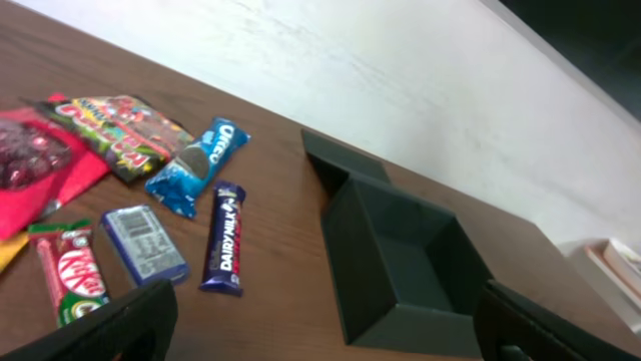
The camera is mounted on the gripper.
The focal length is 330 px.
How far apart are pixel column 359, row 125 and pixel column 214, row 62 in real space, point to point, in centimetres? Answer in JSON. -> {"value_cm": 31.7}
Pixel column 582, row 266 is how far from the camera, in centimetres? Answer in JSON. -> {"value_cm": 112.4}
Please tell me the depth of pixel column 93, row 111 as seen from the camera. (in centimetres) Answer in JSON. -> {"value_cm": 33.8}
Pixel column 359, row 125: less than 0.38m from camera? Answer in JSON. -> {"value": false}
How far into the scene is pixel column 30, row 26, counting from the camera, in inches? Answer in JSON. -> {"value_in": 17.1}
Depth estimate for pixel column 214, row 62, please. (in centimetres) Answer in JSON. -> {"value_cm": 58.3}
